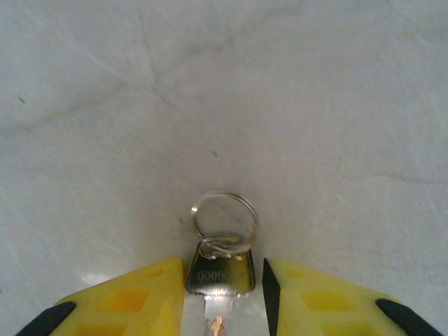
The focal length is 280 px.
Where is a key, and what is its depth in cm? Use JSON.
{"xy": [220, 276], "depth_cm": 8.7}
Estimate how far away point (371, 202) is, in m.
0.091
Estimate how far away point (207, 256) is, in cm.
8.7
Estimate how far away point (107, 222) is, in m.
0.090
